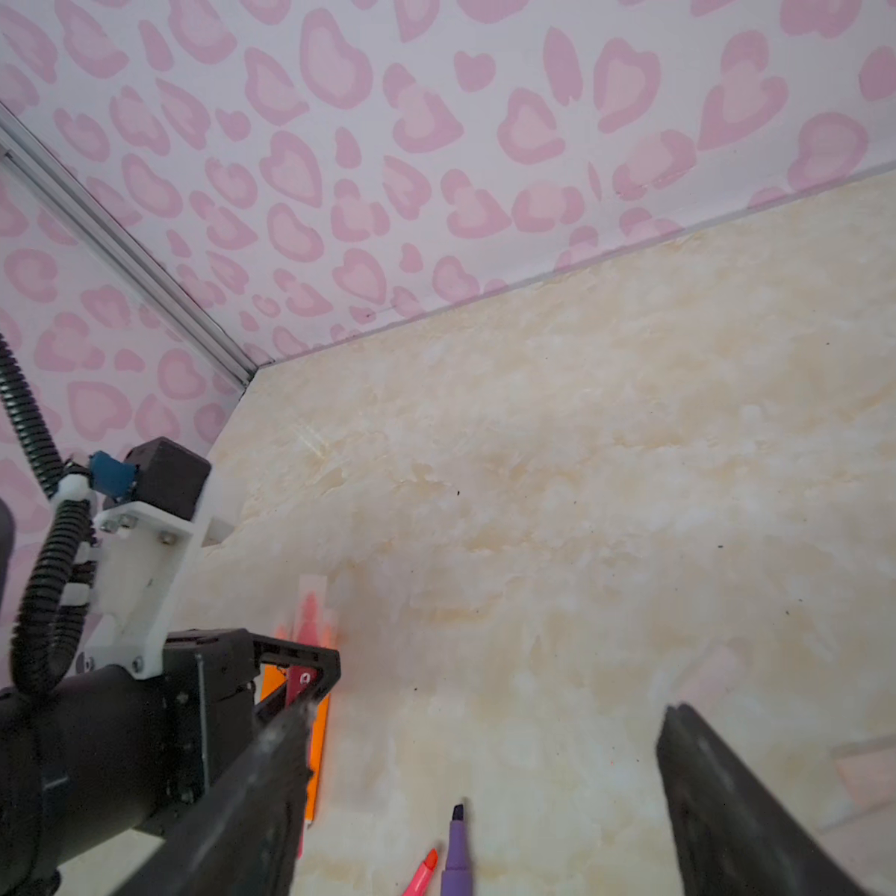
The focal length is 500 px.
Pointing the fingers straight at the pink pen calls for a shift of 0.9 in left and 8.2 in down.
Along the tool axis, the pink pen sits beyond the tool tip by 3.2 in.
